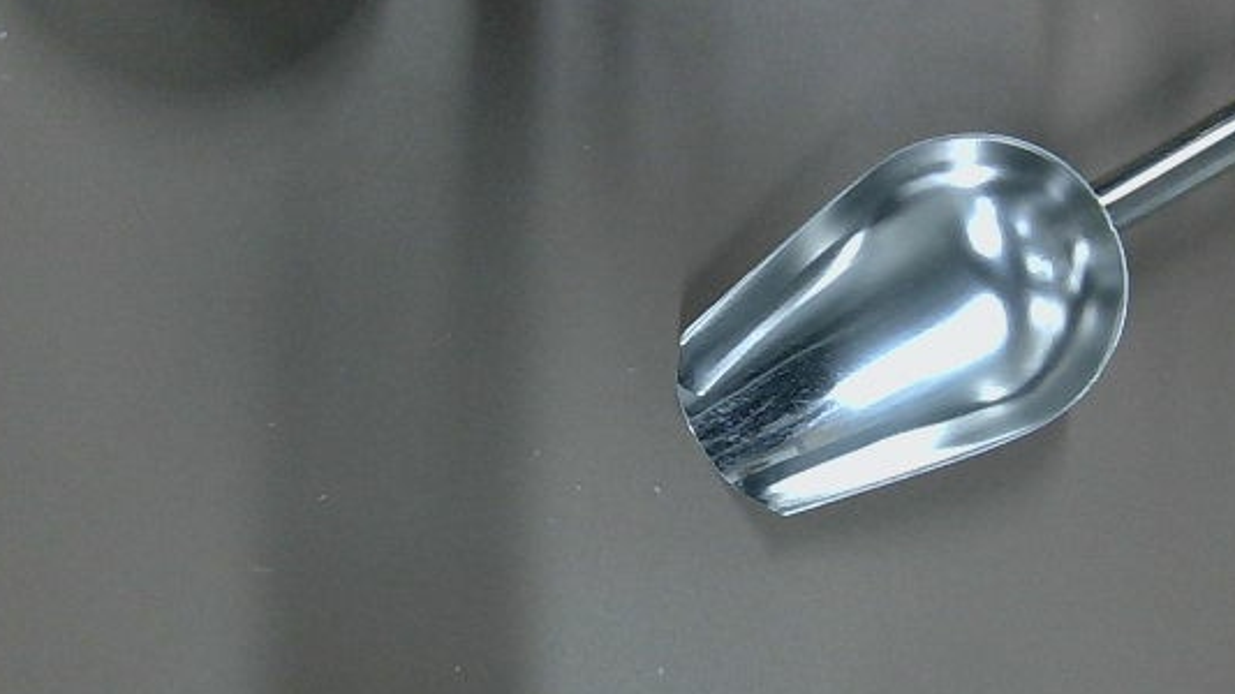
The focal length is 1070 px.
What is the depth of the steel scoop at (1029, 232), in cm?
34.0
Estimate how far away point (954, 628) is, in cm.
38.1
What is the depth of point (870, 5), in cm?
37.4
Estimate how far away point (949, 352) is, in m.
0.35
